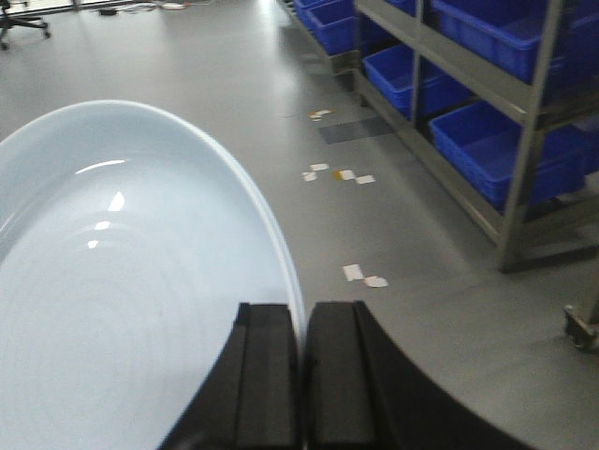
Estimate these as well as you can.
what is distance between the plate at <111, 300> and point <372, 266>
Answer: They're about 1.36 metres apart.
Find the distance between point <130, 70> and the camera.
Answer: About 3.12 metres.
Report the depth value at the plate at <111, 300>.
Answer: It's roughly 0.18 metres from the lens.
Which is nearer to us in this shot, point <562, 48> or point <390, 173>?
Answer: Looks like point <562, 48>.
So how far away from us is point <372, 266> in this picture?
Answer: I'd estimate 1.50 metres.
